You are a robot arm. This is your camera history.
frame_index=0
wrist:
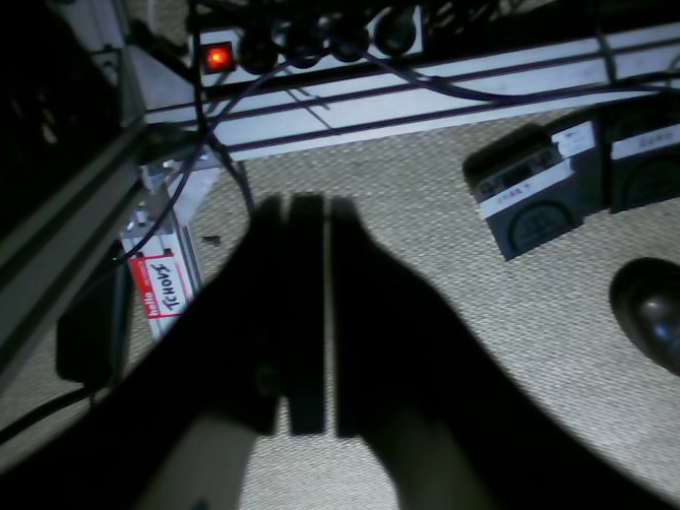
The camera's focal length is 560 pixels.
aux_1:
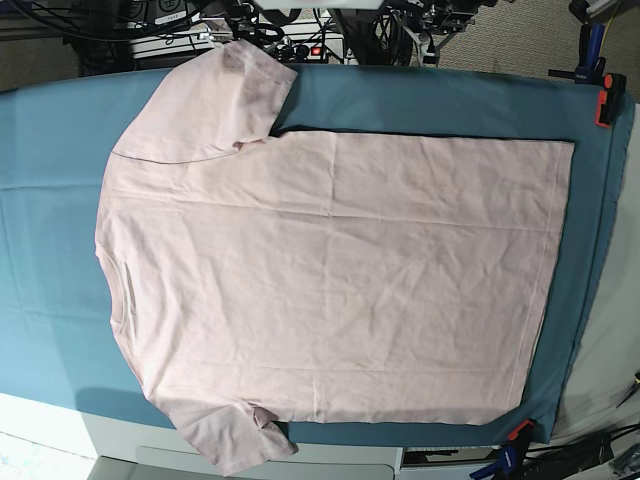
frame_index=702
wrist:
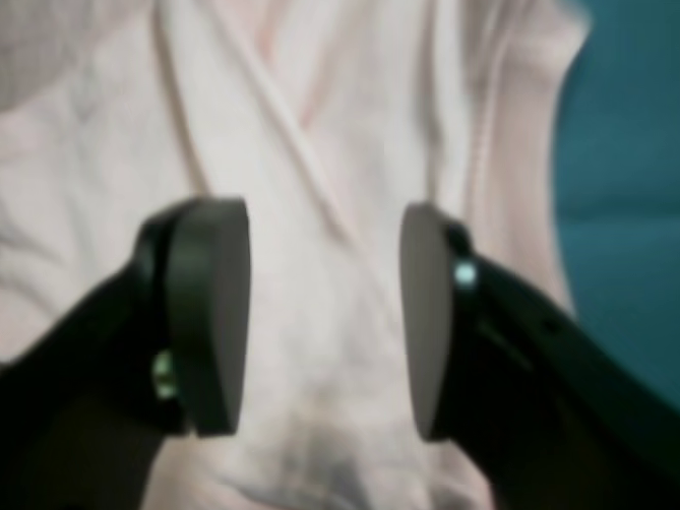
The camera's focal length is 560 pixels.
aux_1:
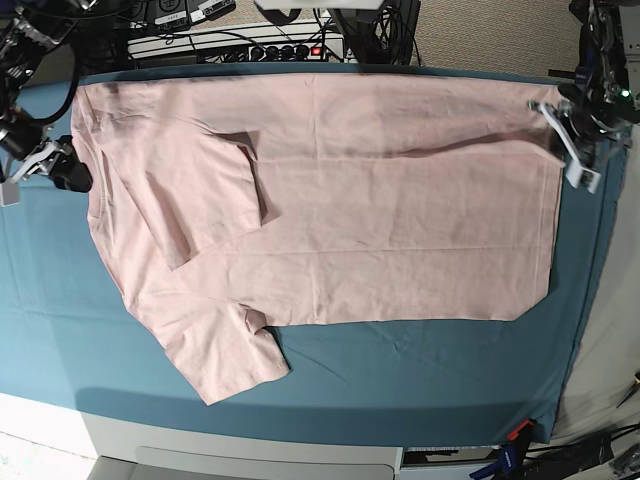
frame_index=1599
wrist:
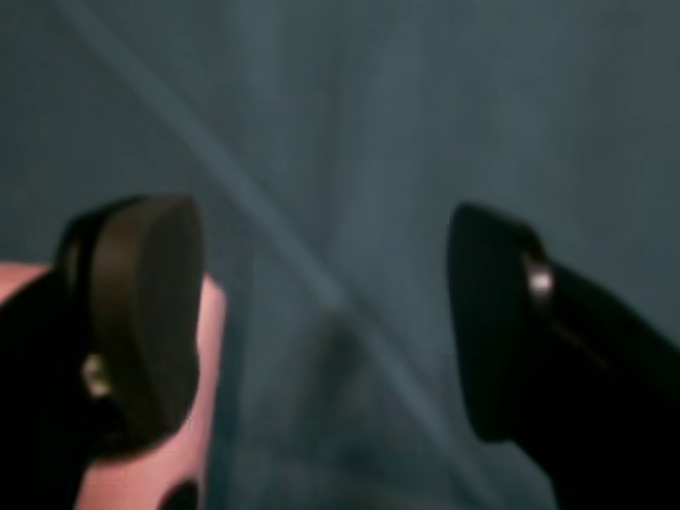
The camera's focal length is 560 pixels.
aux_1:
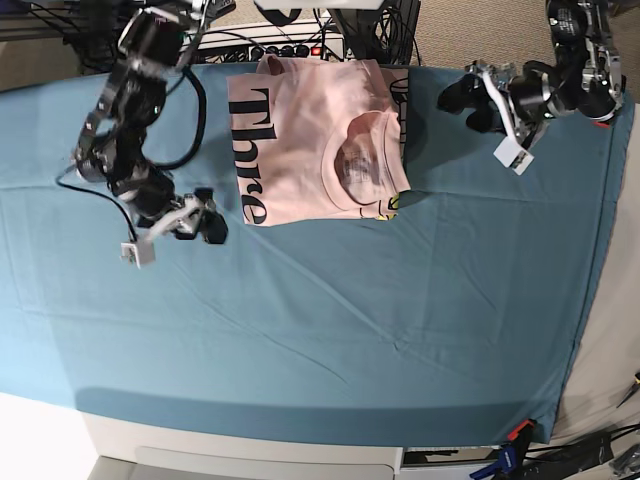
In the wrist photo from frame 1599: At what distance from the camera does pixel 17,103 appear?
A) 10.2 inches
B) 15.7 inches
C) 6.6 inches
A
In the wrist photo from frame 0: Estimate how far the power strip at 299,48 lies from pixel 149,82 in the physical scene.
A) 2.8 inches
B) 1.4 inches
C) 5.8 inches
C
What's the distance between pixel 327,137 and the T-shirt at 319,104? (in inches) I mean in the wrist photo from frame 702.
0.6 inches
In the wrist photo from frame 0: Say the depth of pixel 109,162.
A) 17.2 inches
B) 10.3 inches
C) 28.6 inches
A
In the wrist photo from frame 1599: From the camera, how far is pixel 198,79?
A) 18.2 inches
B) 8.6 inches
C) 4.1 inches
B
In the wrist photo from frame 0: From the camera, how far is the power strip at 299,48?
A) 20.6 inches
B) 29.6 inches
A
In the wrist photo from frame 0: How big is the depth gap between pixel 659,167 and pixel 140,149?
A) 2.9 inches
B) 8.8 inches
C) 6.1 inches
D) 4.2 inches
D
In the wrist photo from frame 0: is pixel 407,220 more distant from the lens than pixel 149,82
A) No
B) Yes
B
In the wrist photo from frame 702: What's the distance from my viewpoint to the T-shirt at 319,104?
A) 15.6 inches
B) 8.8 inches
B
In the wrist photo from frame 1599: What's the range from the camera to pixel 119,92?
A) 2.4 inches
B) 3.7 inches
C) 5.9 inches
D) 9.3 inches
D
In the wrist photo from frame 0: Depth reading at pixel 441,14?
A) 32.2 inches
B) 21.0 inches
B
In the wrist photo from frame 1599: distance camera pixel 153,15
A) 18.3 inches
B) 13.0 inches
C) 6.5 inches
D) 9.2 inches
D
